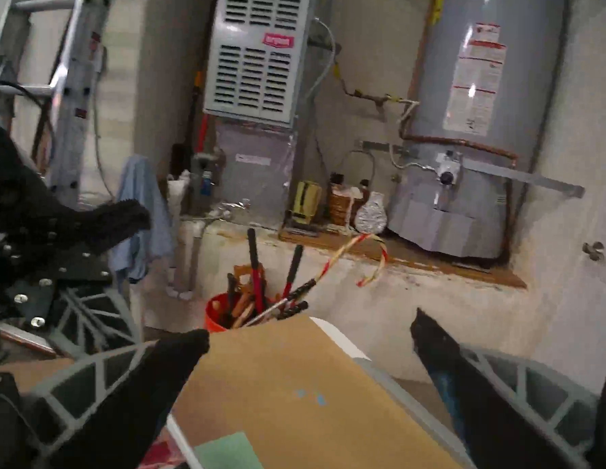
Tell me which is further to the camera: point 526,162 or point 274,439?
point 526,162

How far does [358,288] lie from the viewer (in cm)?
138.5

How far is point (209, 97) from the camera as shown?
1250 millimetres

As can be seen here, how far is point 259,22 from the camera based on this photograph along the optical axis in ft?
3.776

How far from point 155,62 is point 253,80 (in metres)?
0.430

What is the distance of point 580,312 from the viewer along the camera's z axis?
106.1 centimetres

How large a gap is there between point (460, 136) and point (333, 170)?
2.388ft

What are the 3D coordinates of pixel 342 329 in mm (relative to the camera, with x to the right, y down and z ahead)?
(181, 427, 1468)

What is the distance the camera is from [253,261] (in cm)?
121.6

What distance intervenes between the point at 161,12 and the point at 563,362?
2.067 meters

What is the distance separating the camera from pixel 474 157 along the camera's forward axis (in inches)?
51.68

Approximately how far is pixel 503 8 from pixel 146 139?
156.2 cm

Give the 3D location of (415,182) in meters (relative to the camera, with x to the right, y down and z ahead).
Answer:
(0.511, -0.241, 1.478)

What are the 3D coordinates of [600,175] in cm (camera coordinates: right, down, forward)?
(111.3, -23.2, 106.9)

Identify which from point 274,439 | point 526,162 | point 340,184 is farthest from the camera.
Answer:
point 340,184

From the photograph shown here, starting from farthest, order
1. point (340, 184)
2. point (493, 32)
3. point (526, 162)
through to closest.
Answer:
1. point (340, 184)
2. point (526, 162)
3. point (493, 32)

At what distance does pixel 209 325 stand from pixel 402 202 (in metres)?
1.018

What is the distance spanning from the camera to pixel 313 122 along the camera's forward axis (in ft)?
6.095

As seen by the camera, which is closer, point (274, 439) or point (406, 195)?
point (274, 439)

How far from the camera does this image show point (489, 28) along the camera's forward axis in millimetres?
1211

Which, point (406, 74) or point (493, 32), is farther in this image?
point (406, 74)

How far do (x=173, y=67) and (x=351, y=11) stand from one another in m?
1.017

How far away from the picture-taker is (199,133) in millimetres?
1660
